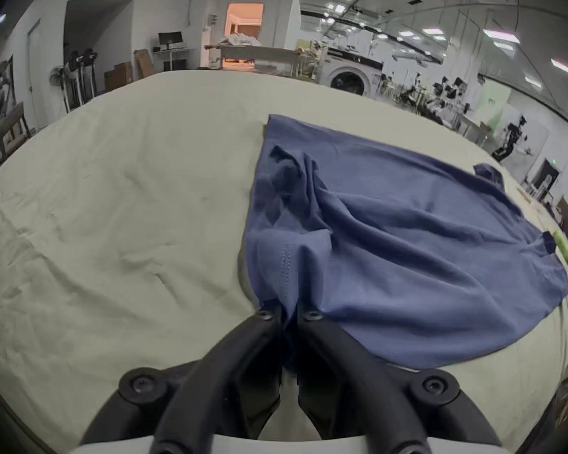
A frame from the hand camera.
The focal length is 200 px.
Point (148,250): more than 30 centimeters from the lens or not? Reply YES or NO.

NO.

Quick sanity check: point (182,100) more than 50 centimeters out from the camera? Reply YES or NO.

NO.

Which is the more distant of point (140,82) and point (298,103)?

Point (140,82).

